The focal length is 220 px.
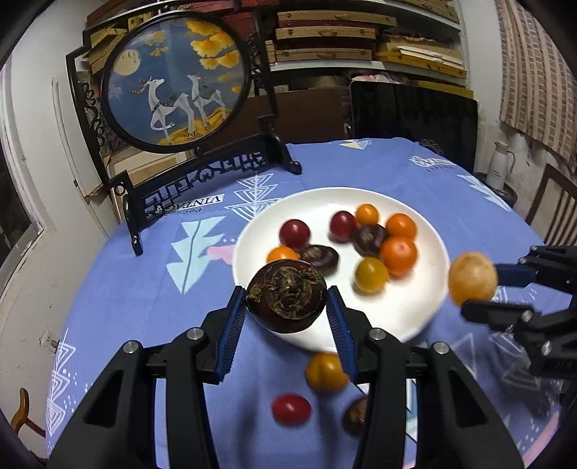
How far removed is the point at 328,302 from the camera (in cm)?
11.1

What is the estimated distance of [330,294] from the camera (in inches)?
4.28

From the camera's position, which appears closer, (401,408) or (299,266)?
(401,408)

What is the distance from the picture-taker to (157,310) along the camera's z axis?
24.2cm

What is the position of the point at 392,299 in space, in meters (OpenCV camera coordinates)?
(0.114, 0.067, 0.210)

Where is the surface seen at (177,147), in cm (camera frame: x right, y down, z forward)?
(-20.7, -17.2, 36.5)

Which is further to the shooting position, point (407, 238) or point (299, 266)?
point (407, 238)

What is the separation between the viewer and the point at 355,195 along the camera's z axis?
32.8cm

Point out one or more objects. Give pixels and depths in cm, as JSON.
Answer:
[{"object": "white plate", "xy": [415, 310], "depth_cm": 18.8}, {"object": "dark brown fruit", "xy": [286, 295], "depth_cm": 10.4}]

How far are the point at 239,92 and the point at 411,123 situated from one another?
1.059 metres

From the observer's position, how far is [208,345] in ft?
0.237

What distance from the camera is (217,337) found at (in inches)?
3.00

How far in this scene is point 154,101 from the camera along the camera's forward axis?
296 mm

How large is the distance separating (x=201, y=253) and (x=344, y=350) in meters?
0.282

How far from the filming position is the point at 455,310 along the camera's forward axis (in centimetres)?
18.6

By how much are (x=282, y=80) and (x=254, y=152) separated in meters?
0.833

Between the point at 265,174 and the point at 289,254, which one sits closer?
the point at 289,254

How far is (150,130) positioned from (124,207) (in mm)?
150
